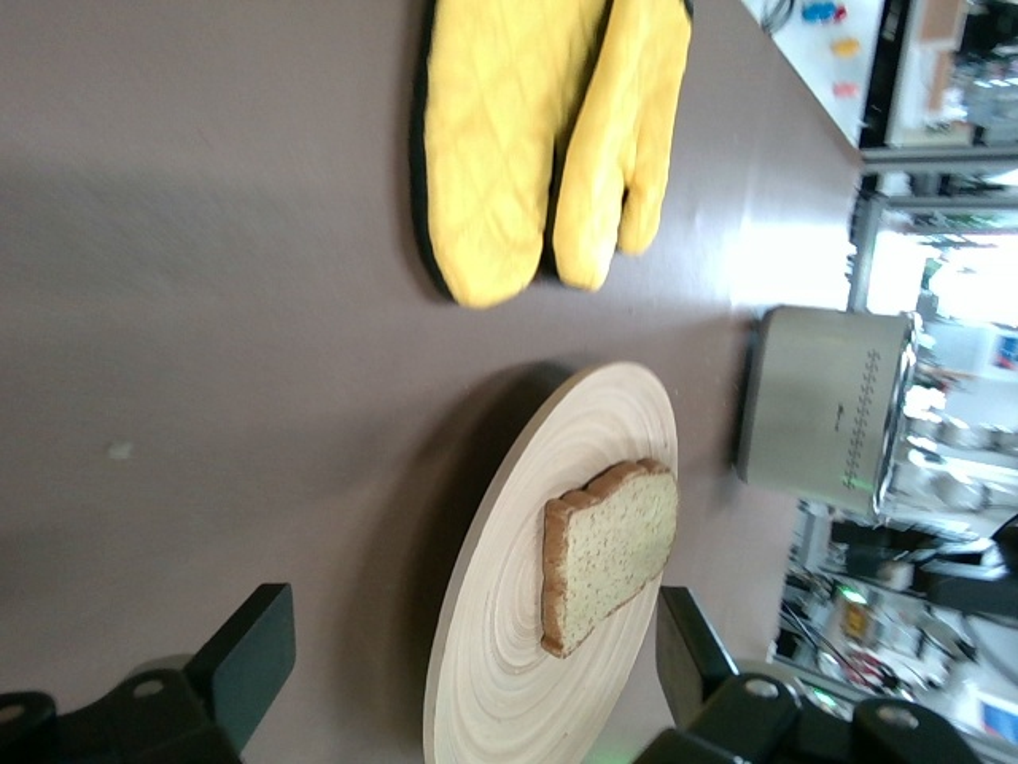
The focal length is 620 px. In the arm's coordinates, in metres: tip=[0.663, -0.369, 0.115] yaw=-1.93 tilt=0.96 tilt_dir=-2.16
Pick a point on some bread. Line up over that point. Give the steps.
Bread: pixel (610, 532)
Spot straight below the gripper: (229, 507)
Gap right in the image: about 0.250 m
Gap up in the image: about -0.113 m
Image right, in the arm's axes = (cos(yaw), sin(yaw)) = (cos(-1.93), sin(-1.93)) = (-0.352, -0.936)
Image up, in the arm's axes = (-sin(yaw), cos(yaw)) = (0.936, -0.352)
Move = gap right * image right + gap up * image up = 0.250 * (-0.352, -0.936) + (-0.113) * (0.936, -0.352) = (-0.194, -0.194) m
New position = tip + move = (0.663, -0.369) + (-0.194, -0.194) = (0.469, -0.563) m
Distance to move = sqrt((-0.194)^2 + (-0.194)^2) = 0.274 m
Lined up already (within 0.02 m)? 0.274 >= 0.02, so no
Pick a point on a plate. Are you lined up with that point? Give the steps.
Plate: pixel (503, 701)
Spot straight below the gripper: (229, 507)
Gap right in the image: about 0.151 m
Gap up in the image: about -0.197 m
Image right, in the arm's axes = (cos(yaw), sin(yaw)) = (cos(-1.93), sin(-1.93)) = (-0.352, -0.936)
Image up, in the arm's axes = (-sin(yaw), cos(yaw)) = (0.936, -0.352)
Move = gap right * image right + gap up * image up = 0.151 * (-0.352, -0.936) + (-0.197) * (0.936, -0.352) = (-0.238, -0.072) m
New position = tip + move = (0.663, -0.369) + (-0.238, -0.072) = (0.425, -0.441) m
Distance to move = sqrt((-0.238)^2 + (-0.072)^2) = 0.249 m
Lined up (within 0.02 m)? 0.249 >= 0.02, so no
